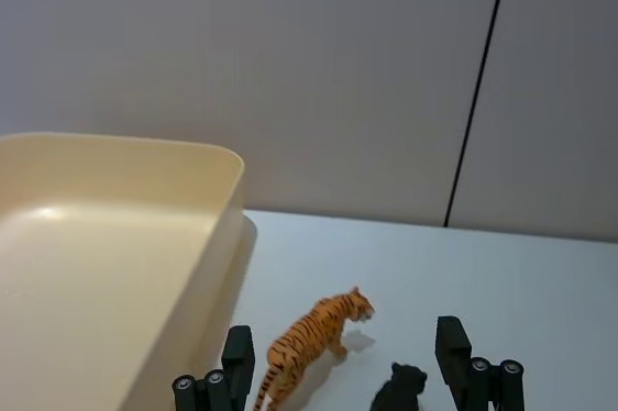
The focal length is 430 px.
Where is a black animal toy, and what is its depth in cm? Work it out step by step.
Location: (398, 395)
Endpoints: (377, 391), (418, 402)
Size in pixels = √((418 − 377)² + (402 − 391)²) = 42 px
Real size ≈ 2.8 cm
Depth = focal length × real size / size in pixels = 430 × 2.8 / 42 = 28.7 cm
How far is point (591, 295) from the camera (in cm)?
40.8
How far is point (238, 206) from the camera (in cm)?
38.3
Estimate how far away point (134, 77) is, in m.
0.421
